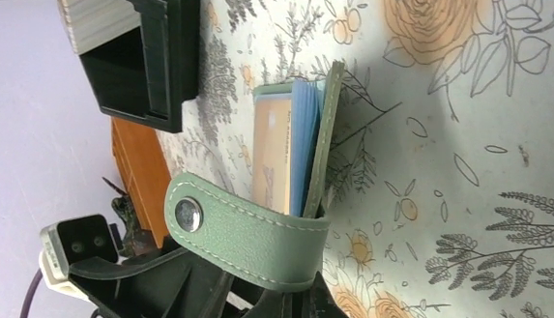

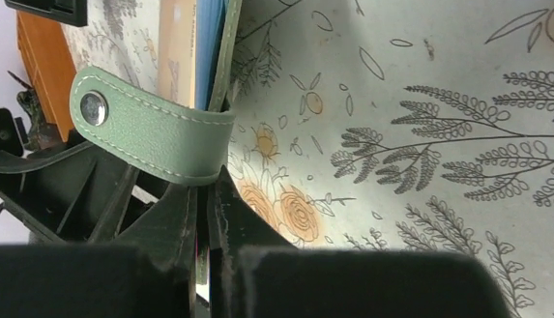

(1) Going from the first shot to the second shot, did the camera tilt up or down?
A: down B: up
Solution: A
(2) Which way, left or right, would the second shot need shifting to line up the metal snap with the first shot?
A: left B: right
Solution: B
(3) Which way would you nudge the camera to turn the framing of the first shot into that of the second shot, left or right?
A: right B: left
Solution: A
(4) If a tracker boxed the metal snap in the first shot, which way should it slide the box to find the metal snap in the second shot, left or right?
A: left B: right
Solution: A
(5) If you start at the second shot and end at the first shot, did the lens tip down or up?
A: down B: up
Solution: B
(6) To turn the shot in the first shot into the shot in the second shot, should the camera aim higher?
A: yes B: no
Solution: B
